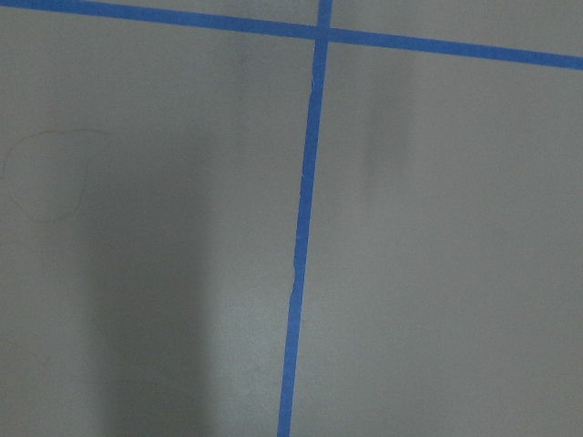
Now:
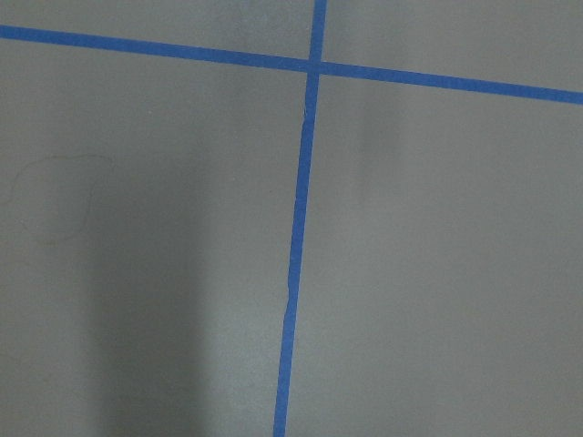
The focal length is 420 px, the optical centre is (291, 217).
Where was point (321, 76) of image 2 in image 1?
[329, 43]
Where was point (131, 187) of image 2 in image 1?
[129, 162]
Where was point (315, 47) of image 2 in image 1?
[323, 13]
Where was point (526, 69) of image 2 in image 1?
[548, 36]
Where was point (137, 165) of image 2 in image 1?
[135, 139]
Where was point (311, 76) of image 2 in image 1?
[319, 43]
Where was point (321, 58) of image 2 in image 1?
[329, 24]
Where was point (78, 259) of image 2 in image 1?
[75, 238]
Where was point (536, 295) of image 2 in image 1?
[555, 276]
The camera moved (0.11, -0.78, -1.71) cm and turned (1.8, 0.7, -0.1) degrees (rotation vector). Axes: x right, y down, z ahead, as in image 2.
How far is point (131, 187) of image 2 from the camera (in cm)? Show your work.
Same point in image 1: (129, 162)
Lens distortion: small
Without the rotation = (129, 162) rotated by (-1.8, -0.7, 0.1) degrees = (124, 175)
Disparity in y = 175 − 187 = -12 px
Pixels from centre = 175 − 217 = -42 px
Depth = (focal length × move down − pixels from centre × move ahead) ÷ disparity = (420 × (-0.78) − (-42) × (-1.71)) ÷ (-12) = (-327.6 − 71.82) ÷ (-12) = -399.42 ÷ (-12) = 33.3 cm
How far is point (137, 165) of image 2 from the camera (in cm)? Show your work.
Same point in image 1: (135, 139)
Lens distortion: small
Without the rotation = (135, 139) rotated by (-1.8, -0.7, 0.1) degrees = (130, 152)
Disparity in y = 152 − 165 = -13 px
Pixels from centre = 152 − 217 = -65 px
Depth = (focal length × move down − pixels from centre × move ahead) ÷ disparity = (420 × (-0.78) − (-65) × (-1.71)) ÷ (-13) = (-327.6 − 111.15) ÷ (-13) = -438.75 ÷ (-13) = 33.8 cm
